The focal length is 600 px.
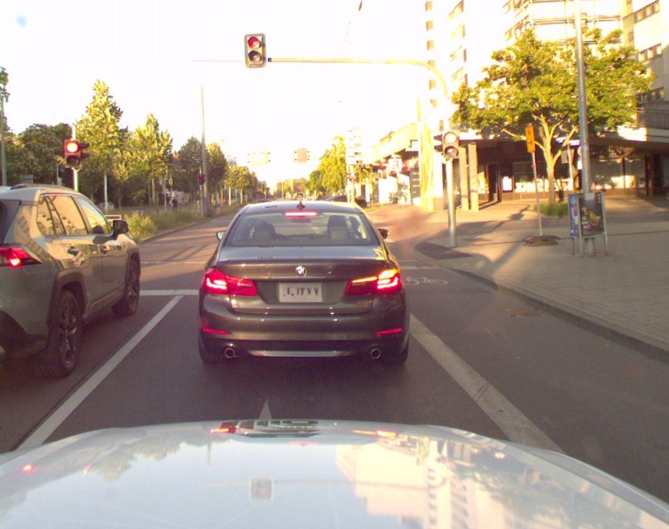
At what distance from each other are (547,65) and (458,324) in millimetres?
33410

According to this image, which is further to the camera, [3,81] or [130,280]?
[3,81]

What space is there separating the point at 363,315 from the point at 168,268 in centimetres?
873

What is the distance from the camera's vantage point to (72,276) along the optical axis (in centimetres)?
509

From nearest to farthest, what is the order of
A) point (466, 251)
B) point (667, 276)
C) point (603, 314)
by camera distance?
point (603, 314) < point (667, 276) < point (466, 251)

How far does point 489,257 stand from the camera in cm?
1352

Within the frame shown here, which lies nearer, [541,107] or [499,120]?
[541,107]

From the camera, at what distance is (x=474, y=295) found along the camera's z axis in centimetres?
931

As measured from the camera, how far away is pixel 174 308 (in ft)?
26.5

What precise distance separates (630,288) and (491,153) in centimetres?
4363

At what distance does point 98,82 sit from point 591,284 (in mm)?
22400

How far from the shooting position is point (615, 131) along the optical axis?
37.8m

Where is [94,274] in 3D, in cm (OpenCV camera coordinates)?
(-245, 10, 588)

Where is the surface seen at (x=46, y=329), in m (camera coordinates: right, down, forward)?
(-2.34, 0.52, 4.68)

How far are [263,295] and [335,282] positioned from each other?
561 mm

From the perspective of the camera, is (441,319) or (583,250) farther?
(583,250)

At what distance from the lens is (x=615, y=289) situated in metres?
8.75

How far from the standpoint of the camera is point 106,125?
24.3m

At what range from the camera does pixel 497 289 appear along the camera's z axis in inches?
388

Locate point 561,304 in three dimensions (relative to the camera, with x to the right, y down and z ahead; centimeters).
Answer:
(272, 45, 798)

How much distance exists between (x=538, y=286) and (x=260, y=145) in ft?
221

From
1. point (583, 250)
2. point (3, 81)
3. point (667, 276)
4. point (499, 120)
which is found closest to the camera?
point (667, 276)

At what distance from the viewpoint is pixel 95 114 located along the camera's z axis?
951 inches
